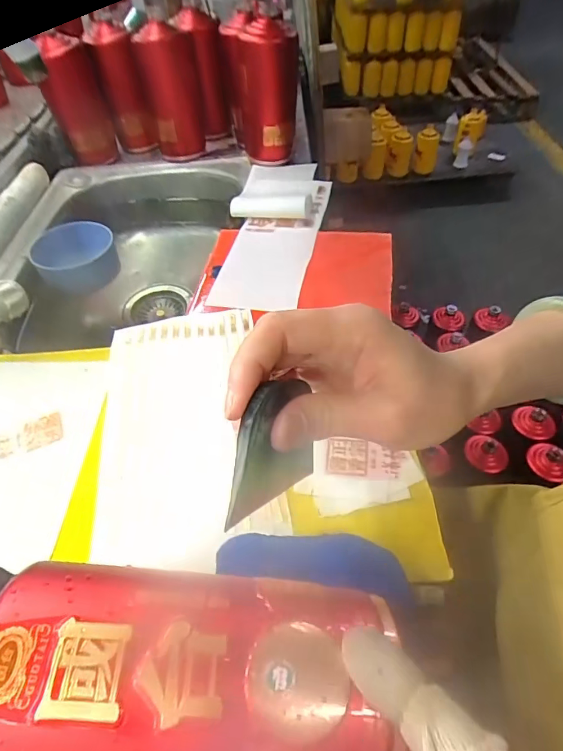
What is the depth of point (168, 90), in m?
0.642
